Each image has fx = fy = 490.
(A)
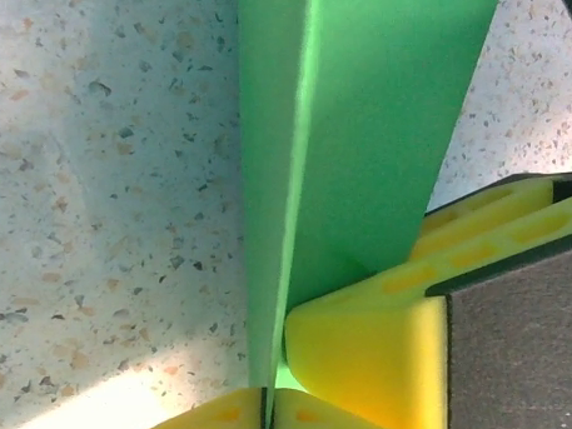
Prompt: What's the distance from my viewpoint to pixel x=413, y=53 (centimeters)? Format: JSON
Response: {"answer_cm": 10.7}

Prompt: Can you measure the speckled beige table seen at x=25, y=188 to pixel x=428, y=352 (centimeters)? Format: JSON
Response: {"answer_cm": 8.2}

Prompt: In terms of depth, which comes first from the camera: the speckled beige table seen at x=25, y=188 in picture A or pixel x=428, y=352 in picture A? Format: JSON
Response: {"answer": "pixel x=428, y=352 in picture A"}

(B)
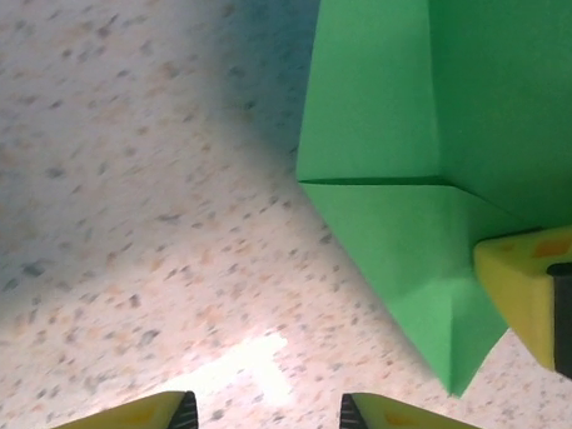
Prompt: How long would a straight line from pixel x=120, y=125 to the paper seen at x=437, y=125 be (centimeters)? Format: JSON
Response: {"answer_cm": 9.2}

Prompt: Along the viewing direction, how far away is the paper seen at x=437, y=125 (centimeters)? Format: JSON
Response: {"answer_cm": 14.8}

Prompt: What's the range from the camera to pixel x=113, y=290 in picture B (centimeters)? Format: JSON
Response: {"answer_cm": 13.6}

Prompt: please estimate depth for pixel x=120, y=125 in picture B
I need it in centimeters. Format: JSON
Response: {"answer_cm": 13.6}

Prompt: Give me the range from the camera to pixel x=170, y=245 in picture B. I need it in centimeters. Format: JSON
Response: {"answer_cm": 14.6}

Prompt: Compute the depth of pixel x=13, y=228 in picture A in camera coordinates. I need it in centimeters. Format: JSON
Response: {"answer_cm": 9.6}

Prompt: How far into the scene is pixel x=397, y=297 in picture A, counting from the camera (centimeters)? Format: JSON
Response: {"answer_cm": 8.5}

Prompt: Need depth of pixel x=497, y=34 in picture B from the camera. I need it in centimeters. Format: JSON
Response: {"answer_cm": 12.7}

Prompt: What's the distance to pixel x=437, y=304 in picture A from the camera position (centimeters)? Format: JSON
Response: {"answer_cm": 7.5}

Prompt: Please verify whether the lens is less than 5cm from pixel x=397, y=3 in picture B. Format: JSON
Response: {"answer": false}

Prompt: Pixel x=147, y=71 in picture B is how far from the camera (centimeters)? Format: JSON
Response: {"answer_cm": 14.0}

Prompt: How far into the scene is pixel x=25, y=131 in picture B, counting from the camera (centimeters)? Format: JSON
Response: {"answer_cm": 12.3}

